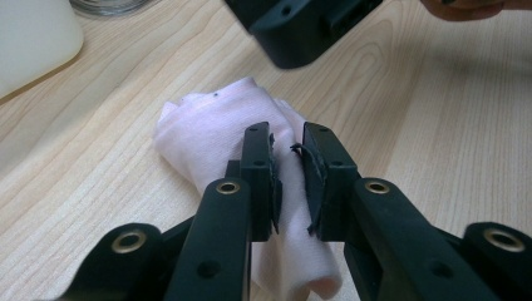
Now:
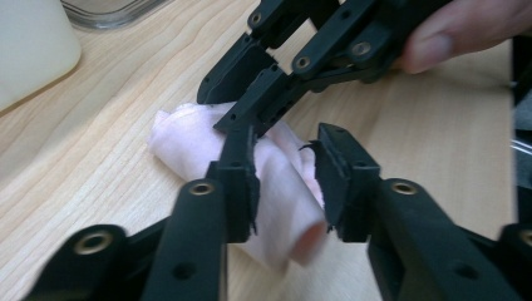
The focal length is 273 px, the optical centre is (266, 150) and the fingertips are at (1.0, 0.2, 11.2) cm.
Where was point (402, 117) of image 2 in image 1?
[433, 114]
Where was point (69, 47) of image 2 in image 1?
[71, 36]
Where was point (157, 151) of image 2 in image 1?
[163, 147]
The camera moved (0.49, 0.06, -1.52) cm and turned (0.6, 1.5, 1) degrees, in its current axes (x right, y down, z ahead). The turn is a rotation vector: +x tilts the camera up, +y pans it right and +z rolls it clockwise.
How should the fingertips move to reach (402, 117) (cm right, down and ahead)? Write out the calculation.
Same point in image 1: (433, 114)
Lens distortion: small
Without the rotation = (433, 114) rotated by (-0.6, -1.5, -1) degrees = (422, 115)
Parallax in x = 422 − 402 = 20 px
Pixels from centre = 422 − 266 = 156 px
Depth = (focal length × move right − pixels from centre × move ahead) / parallax = (273 × 0.49 − 156 × (-1.52)) / 20 = (133.77 − (-237.12)) / 20 = 370.89 / 20 = 18.5 cm
Right of the camera = (x − centre x) × depth / focal length = (402 − 266) × 18.5 / 273 = 9.2 cm
Down from the camera = (y − centre y) × depth / focal length = (117 − 150) × 18.5 / 273 = -2.2 cm
From the fingertips = (right, down, depth) − fingertips = (9.2, -2.2, 18.5) − (1.0, 0.2, 11.2) = (8.2, -2.4, 7.3) cm
Is that point where the fingertips would close? no
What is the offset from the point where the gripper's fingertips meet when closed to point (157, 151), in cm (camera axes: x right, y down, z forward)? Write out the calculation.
Same point in image 1: (163, 147)
Lens distortion: small
Without the rotation = (163, 147) rotated by (-0.6, -1.5, -1) degrees = (155, 152)
Parallax in x = 155 − 157 = -2 px, too small to triangulate
Depth by eye ≈ 13.0 cm
Right of the camera = (x − centre x) × depth / focal length = (157 − 266) × 13.0 / 273 = -5.2 cm
Down from the camera = (y − centre y) × depth / focal length = (151 − 150) × 13.0 / 273 = 0.0 cm
From the fingertips = (right, down, depth) − fingertips = (-5.2, 0.0, 13.0) − (1.0, 0.2, 11.2) = (-6.2, -0.2, 1.8) cm
Is that point where the fingertips would close? no
